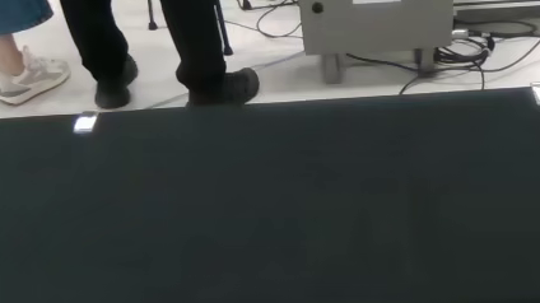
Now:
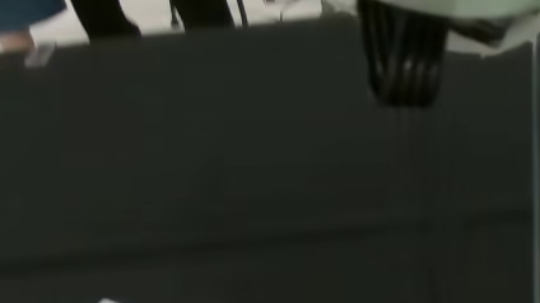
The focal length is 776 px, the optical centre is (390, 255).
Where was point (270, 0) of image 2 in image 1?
[247, 9]
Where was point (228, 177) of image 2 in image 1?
[270, 258]
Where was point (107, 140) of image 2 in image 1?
[162, 216]
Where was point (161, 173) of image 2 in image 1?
[213, 252]
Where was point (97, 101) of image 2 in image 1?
[147, 175]
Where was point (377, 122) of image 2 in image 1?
[391, 211]
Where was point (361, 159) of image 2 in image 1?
[379, 246]
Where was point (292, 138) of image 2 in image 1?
[320, 222]
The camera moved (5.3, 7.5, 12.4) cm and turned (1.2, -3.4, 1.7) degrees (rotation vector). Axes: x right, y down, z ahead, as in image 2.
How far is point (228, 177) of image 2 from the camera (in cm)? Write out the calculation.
Match in image 1: (270, 258)
Lens distortion: small
Corrected for the turn = (270, 258) rotated by (-1.2, 3.4, -1.7) degrees = (317, 277)
Disparity in y = 277 − 177 = 100 px
Pixels from centre = 277 − 255 = 22 px
Depth = (focal length × move down − pixels from centre × move ahead) ÷ disparity = (776 × 7.5 − 22 × 12.4) ÷ 100 = (5820 − 272.8) ÷ 100 = 5547.2 ÷ 100 = 55.5 cm
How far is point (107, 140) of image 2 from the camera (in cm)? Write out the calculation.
Match in image 1: (162, 216)
Lens distortion: small
Corrected for the turn = (162, 216) rotated by (-1.2, 3.4, -1.7) degrees = (211, 239)
Disparity in x = 211 − 107 = 104 px
Pixels from centre = 211 − 390 = -179 px
Depth = (focal length × move right − pixels from centre × move ahead) ÷ disparity = (776 × 5.3 − (-179) × 12.4) ÷ 104 = (4112.8 − (-2219.6)) ÷ 104 = 6332.4 ÷ 104 = 60.9 cm
